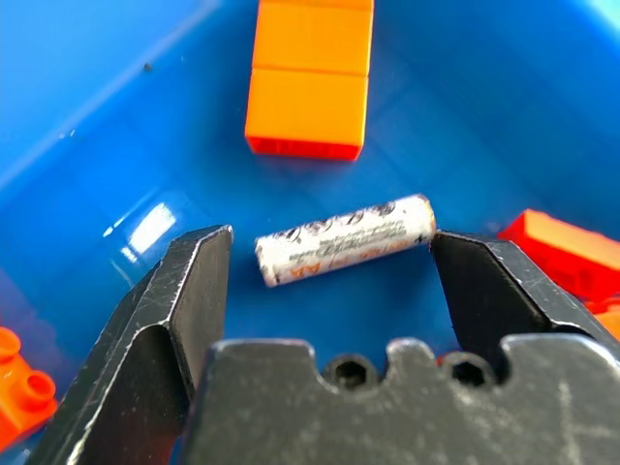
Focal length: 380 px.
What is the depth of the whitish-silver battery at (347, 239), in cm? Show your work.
Actual span ~ 4.7 cm
Opposite edges: (259, 263), (434, 216)
Apparent span = sqrt((434 - 259)**2 + (263 - 216)**2) = 181 px
Distance from the camera = focal length * actual span / apparent span = 380 * 4.7 / 181 = 9.9 cm
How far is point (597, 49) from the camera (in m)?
0.106
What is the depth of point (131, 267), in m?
0.114
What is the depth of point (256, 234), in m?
0.114
